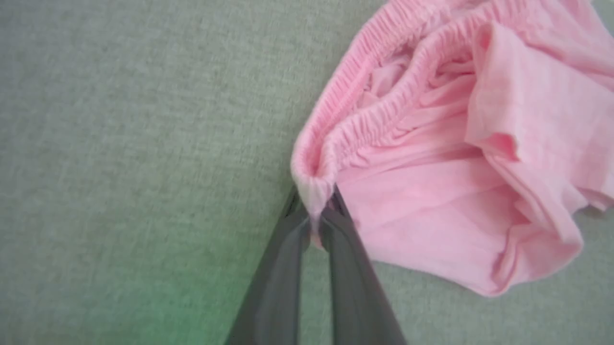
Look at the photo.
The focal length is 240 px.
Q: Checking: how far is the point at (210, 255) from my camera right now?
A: 9.9cm.
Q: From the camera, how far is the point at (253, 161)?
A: 10.7cm.
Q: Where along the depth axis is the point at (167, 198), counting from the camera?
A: 9.9cm.
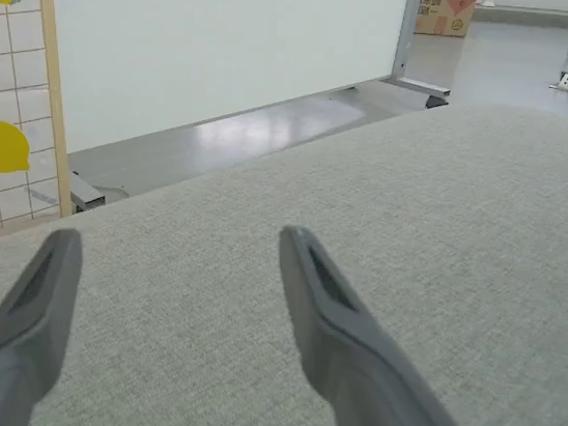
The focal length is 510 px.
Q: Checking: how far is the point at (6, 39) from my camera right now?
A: 60.1cm.
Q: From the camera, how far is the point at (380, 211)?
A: 29.8cm.
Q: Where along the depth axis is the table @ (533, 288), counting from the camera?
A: 24.6cm.
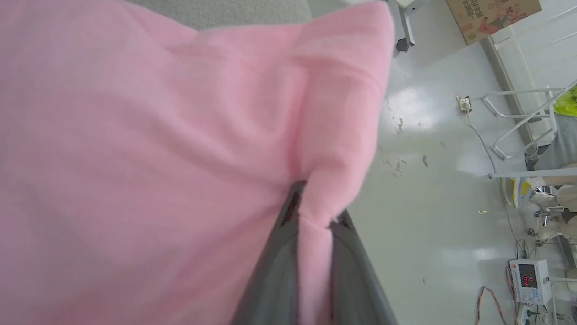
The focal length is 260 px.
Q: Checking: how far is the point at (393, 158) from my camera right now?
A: 101.6cm.
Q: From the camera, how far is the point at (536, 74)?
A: 208.4cm.
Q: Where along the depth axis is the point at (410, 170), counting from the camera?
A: 107.2cm.
